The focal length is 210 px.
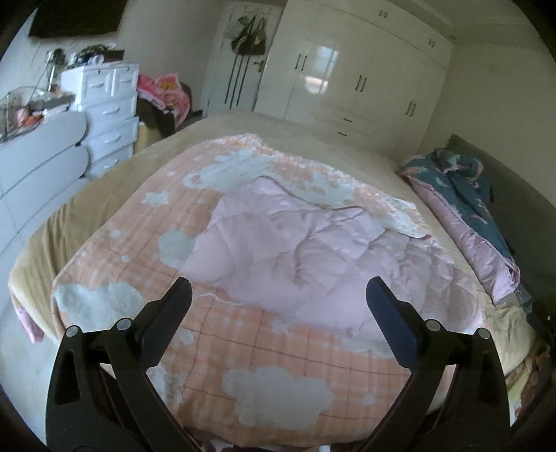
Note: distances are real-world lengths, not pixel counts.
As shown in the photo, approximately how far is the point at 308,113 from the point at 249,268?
8.841 feet

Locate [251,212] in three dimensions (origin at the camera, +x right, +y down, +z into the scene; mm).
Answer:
(-37, -12, 302)

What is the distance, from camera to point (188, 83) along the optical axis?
7.505 ft

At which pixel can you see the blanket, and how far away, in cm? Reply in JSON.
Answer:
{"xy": [278, 352], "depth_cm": 25.6}

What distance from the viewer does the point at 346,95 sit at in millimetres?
2272

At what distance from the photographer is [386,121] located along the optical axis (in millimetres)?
2387

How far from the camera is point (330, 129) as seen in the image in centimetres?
256.5

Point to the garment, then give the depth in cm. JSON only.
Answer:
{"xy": [305, 250], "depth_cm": 29.1}

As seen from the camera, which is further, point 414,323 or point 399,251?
point 399,251

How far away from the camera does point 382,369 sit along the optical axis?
258 millimetres

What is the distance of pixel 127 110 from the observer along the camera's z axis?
105.0 centimetres

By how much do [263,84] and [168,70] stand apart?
46.76 inches

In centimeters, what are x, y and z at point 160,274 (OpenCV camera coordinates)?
(-18.5, 8.4, 29.2)

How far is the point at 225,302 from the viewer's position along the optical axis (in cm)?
29.6

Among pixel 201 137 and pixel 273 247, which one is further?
pixel 201 137

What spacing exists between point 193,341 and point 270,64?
2.83m

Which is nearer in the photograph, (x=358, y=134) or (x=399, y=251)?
(x=399, y=251)

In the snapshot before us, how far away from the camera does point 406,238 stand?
48.7 cm

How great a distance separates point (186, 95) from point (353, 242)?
7.315 ft
